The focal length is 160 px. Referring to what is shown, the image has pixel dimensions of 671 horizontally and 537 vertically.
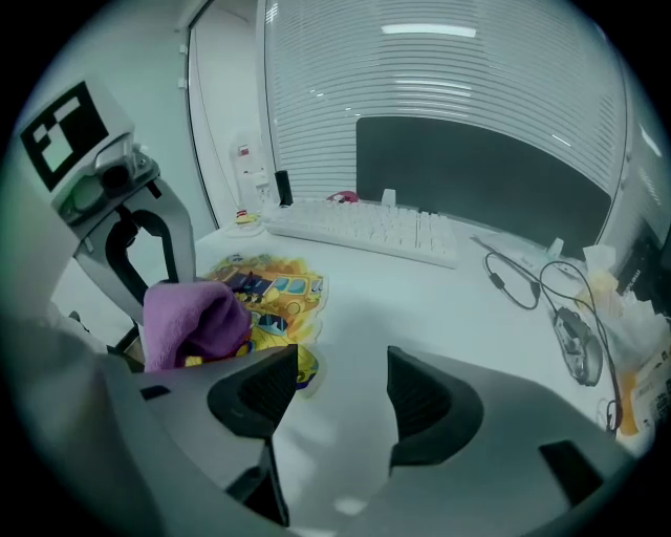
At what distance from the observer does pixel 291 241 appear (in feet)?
0.972

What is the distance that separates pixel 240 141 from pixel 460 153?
1.819 metres

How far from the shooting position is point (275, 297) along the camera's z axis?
181 millimetres

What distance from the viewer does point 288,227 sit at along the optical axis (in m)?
0.300

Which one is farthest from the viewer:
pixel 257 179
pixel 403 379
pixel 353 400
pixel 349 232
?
pixel 257 179

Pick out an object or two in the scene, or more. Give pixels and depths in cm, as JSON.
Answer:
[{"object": "cloth", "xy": [193, 317], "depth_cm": 6.7}]

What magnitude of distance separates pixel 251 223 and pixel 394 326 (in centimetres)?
42.7

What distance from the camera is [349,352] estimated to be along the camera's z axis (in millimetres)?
128

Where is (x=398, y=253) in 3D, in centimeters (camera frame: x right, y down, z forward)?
(9.4, -2.5, 23.6)

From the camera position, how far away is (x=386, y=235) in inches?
9.57

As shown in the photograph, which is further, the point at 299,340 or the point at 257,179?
the point at 257,179

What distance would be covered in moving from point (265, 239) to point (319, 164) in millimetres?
373

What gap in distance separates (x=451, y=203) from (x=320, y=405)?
1.626ft

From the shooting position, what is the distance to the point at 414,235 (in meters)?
0.239

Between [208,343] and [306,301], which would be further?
[306,301]

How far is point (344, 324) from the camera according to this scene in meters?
0.151

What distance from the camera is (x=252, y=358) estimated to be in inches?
2.67

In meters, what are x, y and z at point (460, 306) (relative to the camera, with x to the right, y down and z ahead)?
(0.145, 0.045, 0.158)
